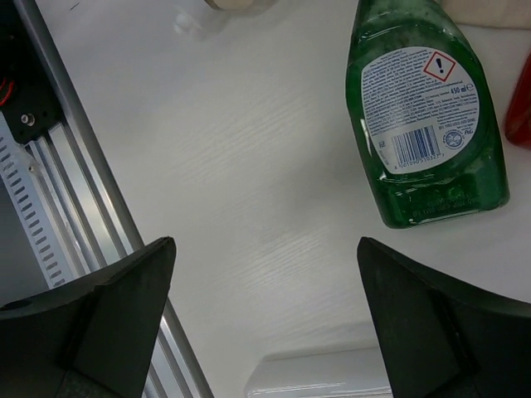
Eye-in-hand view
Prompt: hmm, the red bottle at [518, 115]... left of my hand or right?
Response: Right

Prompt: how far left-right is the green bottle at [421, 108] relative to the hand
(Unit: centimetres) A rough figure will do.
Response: Right 10 cm

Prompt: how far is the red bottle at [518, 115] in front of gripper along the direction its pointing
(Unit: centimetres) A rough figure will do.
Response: 11 cm

